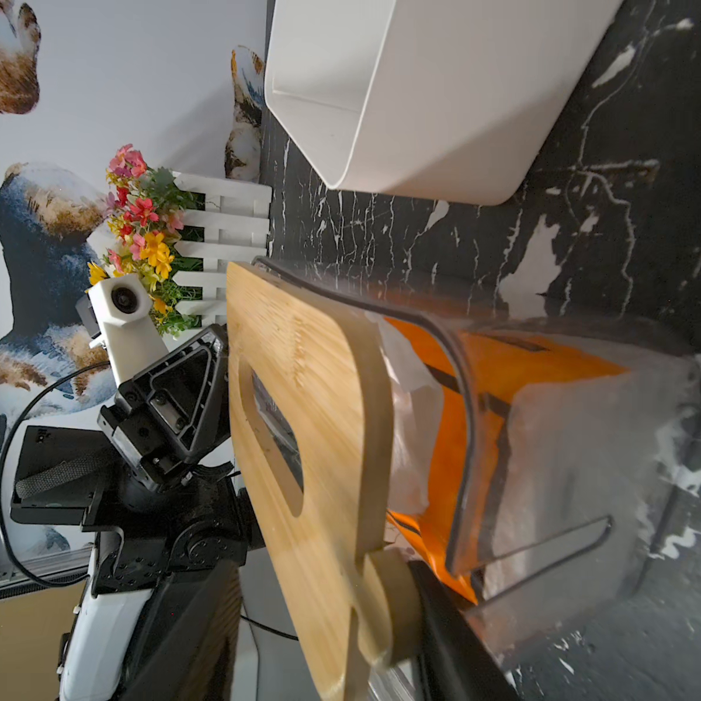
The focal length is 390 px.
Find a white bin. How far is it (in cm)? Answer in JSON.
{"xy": [418, 93], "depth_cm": 13.9}
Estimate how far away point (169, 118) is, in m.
0.566
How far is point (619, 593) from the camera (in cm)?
14.9
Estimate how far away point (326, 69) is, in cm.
23.8
